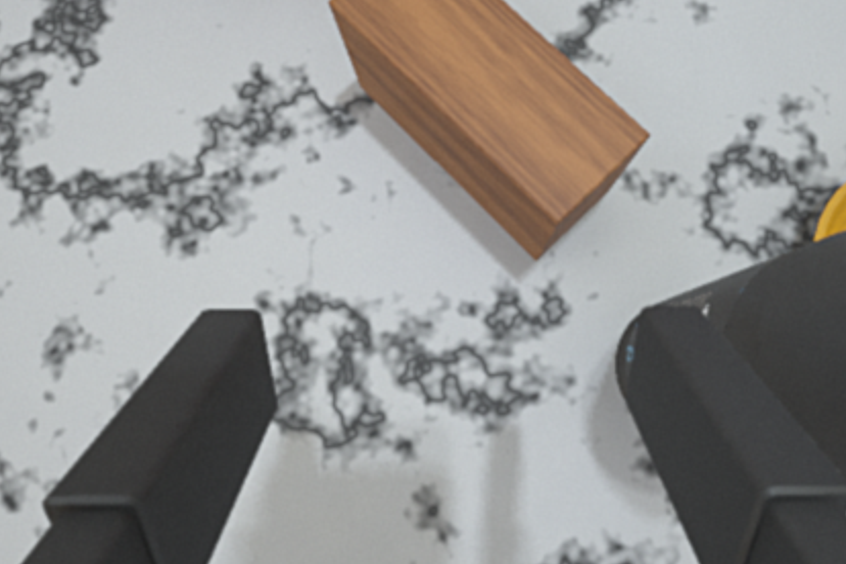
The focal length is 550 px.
Q: Based on the wrist camera image, which vertical direction must the end effector shift to point directly at the block?
Answer:
Up from the camera's view.
In a straight line, how far is the surface at (446, 538) from the fingertips, in centimeters? No need to be exact.
Answer:
I'd put it at 14 centimeters.
Am I, at my fingertips, closer than 4 centimeters to the surface at (736, 280)?
Answer:
no
L/R offset to the block from the tips, in centimeters? No need to be exact.
Answer:
1 centimeter to the right to line up with the block.
How far ahead of the fingertips, along the gripper's axis, is the block, in centimeters? No need to be exact.
Answer:
Roughly 11 centimeters ahead of the tips.
If I wanted my jaws lined up with the surface at (479, 217), how far would I slide sideways, in centimeters? No need to be exact.
Answer:
1 centimeter to the right, more or less.
